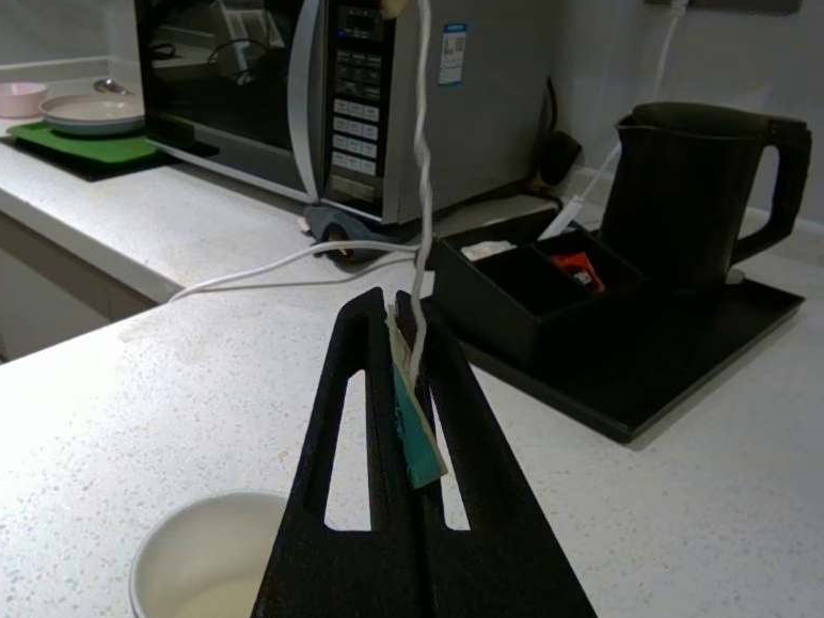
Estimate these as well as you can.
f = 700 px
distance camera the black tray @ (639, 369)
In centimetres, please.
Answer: About 57.6 cm.
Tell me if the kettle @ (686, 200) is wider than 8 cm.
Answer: Yep.
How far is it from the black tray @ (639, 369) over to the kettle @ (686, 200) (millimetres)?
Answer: About 165 mm.
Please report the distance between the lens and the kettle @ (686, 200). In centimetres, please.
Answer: About 61.6 cm.
